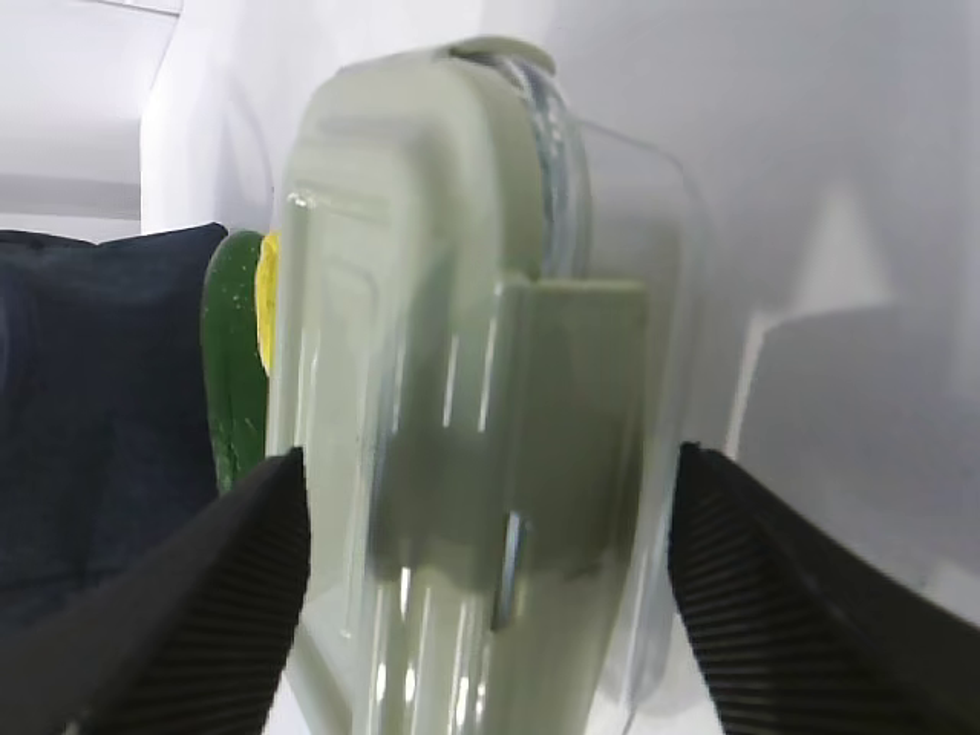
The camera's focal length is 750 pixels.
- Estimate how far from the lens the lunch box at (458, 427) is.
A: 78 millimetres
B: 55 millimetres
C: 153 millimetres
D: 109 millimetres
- D
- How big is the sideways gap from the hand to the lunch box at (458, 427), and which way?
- left by 4 millimetres
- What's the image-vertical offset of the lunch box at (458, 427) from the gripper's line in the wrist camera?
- up by 17 millimetres
